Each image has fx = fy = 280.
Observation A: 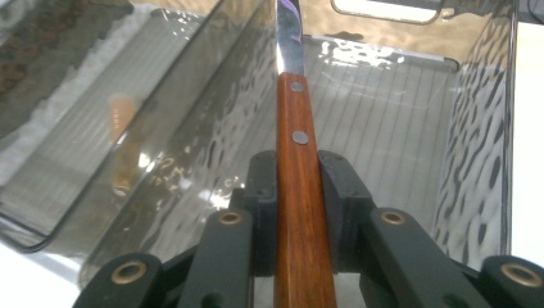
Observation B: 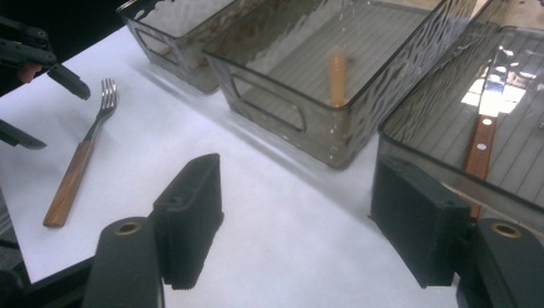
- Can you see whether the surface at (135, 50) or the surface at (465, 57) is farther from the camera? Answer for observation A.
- The surface at (135, 50).
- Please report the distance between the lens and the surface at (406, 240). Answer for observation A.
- About 60 millimetres.
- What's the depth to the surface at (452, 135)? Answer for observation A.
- About 202 millimetres.
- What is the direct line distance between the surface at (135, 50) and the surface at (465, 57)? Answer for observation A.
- About 318 millimetres.
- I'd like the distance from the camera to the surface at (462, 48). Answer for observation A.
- About 228 millimetres.
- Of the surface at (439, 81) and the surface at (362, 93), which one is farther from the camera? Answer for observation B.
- The surface at (439, 81).
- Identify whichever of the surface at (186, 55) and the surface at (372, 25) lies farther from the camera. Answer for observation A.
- The surface at (372, 25).
